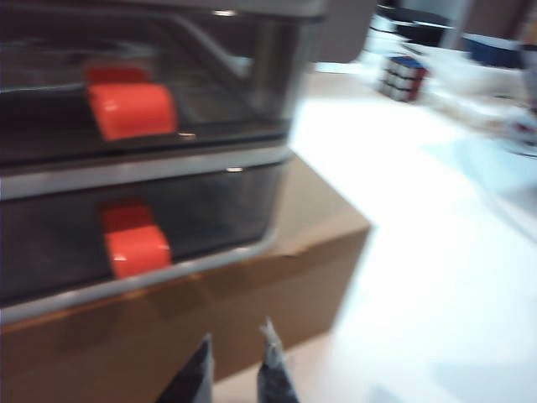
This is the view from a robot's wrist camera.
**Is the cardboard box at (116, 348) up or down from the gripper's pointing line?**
down

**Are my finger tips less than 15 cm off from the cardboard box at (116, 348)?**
yes

